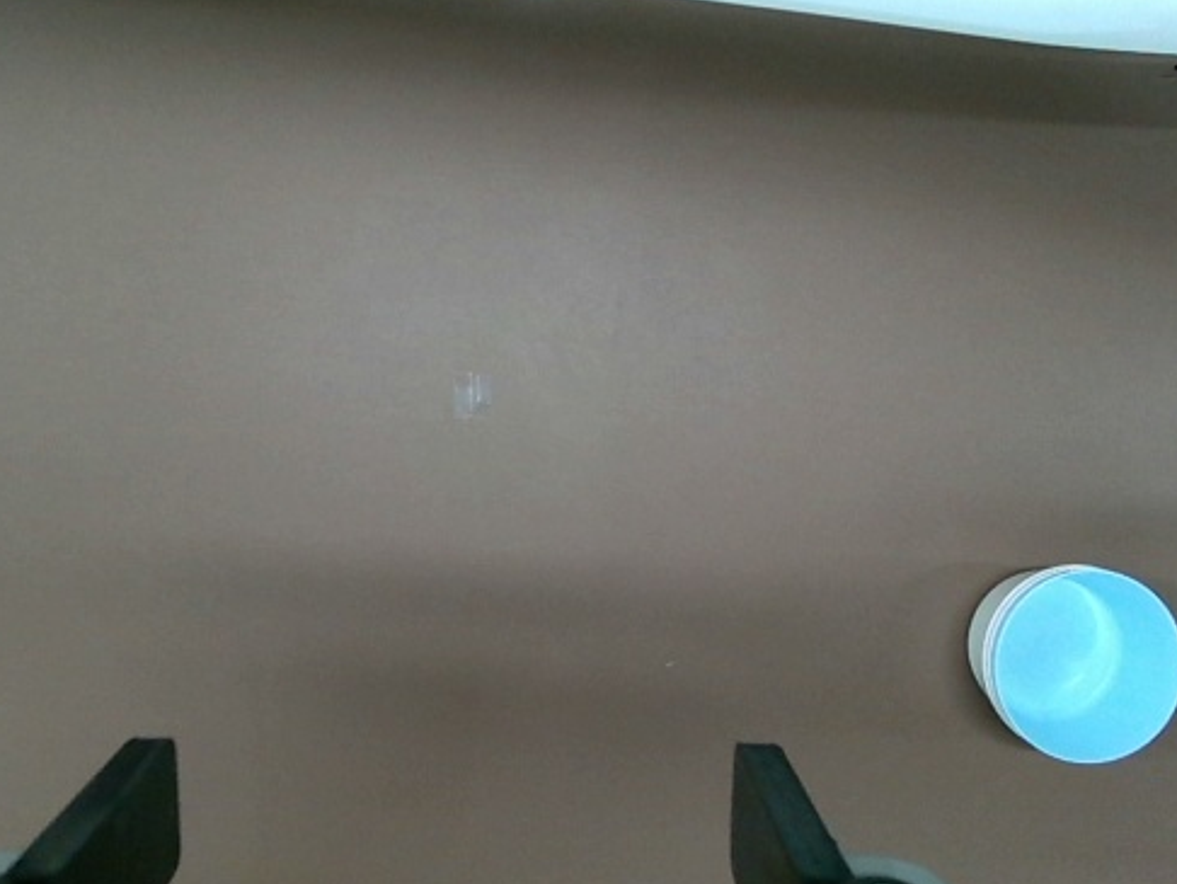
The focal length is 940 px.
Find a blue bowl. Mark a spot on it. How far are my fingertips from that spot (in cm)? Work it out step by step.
Where the fingertips would meet: pixel (459, 760), depth ≈ 16.4 cm
Blue bowl: pixel (1086, 662), depth ≈ 61.6 cm
Forward = object depth - fingertip depth = 61.6 - 16.4 = 45.2 cm
Right of the fingertips ≈ 38.6 cm
Down from the fingertips ≈ 10.8 cm
Straight-line distance = √(forward² + right² + down²) = √(45.2² + 38.6² + 10.8²) = 60.4 cm
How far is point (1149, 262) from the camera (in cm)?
62.7
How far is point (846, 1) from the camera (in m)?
0.642
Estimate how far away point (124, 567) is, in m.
0.620
